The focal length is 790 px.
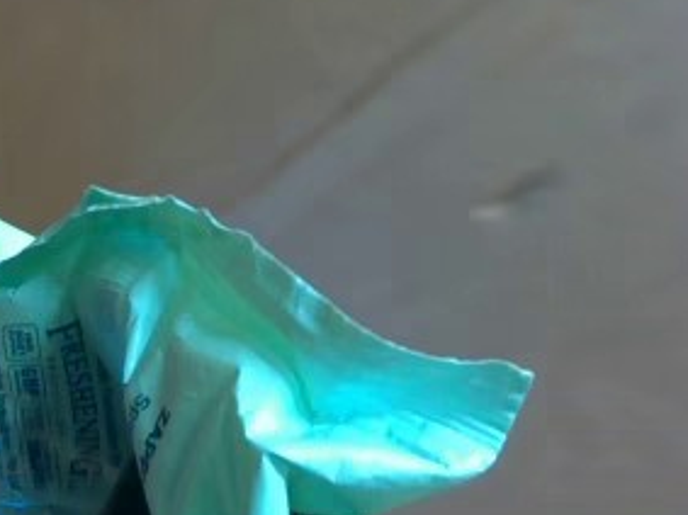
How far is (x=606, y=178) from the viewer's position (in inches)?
8.25

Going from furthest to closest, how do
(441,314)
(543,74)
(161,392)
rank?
(441,314) > (543,74) > (161,392)

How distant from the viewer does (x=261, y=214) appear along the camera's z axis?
22.2 centimetres

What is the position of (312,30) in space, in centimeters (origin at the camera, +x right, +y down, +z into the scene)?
(-0.9, -6.0, 20.7)

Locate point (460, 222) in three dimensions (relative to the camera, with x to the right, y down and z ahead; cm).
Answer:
(3.0, -1.0, 21.7)

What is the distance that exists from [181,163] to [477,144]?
0.08 metres

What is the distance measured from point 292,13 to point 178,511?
160 millimetres

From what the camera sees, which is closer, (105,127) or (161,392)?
(161,392)

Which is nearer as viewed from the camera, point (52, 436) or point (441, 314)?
point (52, 436)

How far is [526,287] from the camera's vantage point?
22.0 cm

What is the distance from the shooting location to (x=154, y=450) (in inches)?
3.02

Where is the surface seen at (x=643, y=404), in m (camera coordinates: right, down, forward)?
(0.078, 0.038, 0.225)

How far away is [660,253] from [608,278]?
14mm

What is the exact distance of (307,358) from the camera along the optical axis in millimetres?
90

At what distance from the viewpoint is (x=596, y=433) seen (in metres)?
0.23

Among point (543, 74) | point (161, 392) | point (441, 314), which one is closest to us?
point (161, 392)

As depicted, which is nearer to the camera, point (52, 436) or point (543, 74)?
point (52, 436)

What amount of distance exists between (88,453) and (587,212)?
0.16m

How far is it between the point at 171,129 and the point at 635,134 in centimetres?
12.1

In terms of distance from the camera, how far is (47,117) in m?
0.22

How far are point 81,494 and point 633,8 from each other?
17.0 cm

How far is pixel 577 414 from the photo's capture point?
0.23 m

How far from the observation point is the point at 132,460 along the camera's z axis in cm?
8.0
